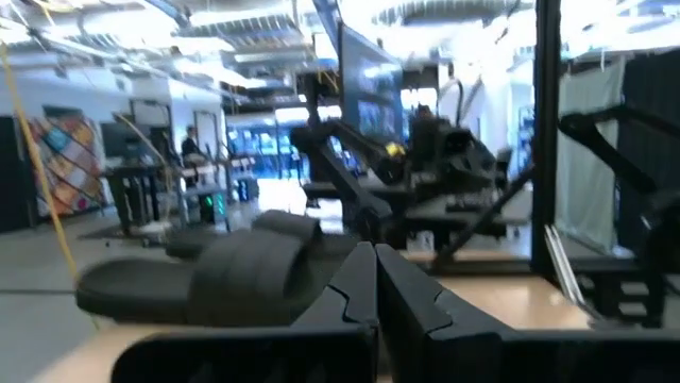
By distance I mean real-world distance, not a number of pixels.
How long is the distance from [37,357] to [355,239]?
2.452 metres

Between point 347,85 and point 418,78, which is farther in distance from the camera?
point 418,78

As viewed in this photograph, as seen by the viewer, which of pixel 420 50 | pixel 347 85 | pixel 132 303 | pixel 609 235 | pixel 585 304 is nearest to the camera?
pixel 132 303

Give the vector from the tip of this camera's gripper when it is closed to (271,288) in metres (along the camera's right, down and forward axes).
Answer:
(-0.065, 0.053, 0.157)

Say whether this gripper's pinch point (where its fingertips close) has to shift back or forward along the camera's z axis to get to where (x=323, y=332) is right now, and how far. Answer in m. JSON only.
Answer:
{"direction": "back", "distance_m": 0.074}

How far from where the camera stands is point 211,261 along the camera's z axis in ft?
0.902

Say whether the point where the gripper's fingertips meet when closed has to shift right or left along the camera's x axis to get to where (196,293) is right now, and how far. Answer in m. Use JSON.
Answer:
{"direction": "left", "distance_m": 0.125}

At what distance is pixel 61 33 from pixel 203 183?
2.620 m

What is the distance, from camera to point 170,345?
3.5 centimetres

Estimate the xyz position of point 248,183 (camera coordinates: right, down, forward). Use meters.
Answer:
(-1.385, -0.172, 5.032)

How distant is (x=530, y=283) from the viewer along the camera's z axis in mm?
687

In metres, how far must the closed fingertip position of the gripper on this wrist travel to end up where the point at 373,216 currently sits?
0.615

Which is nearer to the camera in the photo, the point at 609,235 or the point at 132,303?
the point at 132,303

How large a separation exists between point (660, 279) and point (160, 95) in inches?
224.89

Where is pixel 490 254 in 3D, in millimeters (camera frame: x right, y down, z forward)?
(351, 141, 816)

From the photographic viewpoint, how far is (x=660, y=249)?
2.294ft

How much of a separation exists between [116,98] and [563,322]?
6012mm

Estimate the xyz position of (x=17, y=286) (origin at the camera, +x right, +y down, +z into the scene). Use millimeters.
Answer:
(-2804, 787, 2939)

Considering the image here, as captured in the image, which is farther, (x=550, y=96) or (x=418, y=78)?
(x=418, y=78)

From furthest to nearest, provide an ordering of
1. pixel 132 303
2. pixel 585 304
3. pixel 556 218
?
pixel 556 218 > pixel 585 304 > pixel 132 303

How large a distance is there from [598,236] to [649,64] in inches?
65.78

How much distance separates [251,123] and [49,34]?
107.98 inches

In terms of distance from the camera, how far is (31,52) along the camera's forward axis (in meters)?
4.504

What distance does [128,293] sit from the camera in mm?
285

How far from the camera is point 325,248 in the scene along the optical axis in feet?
1.330

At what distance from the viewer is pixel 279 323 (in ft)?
0.859

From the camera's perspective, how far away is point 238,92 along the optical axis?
5160 mm
